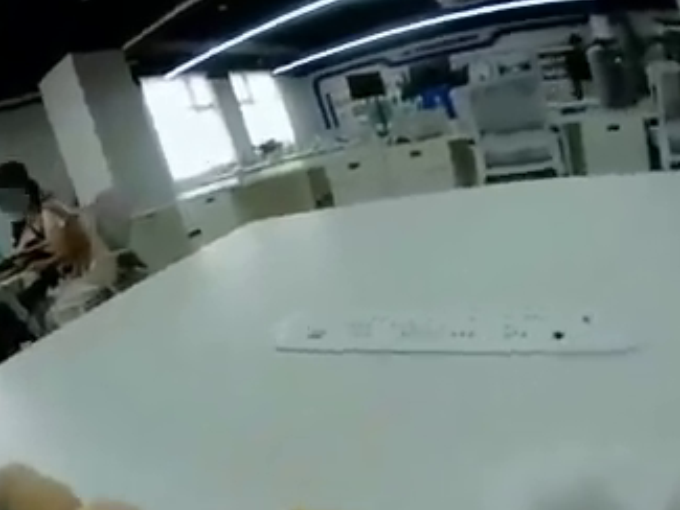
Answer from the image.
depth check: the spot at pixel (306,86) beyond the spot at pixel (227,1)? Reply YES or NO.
YES.
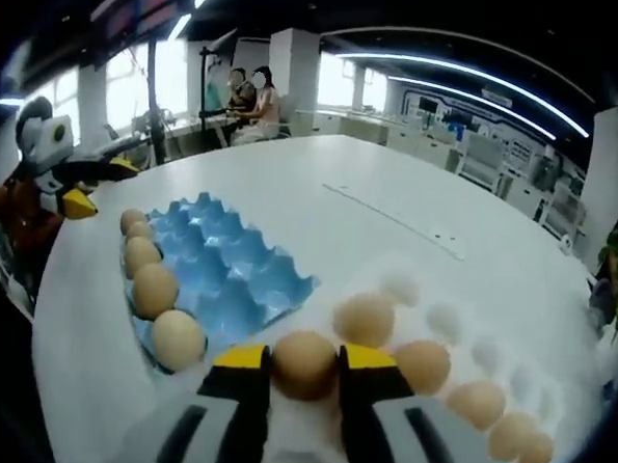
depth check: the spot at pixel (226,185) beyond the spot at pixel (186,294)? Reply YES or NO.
YES.
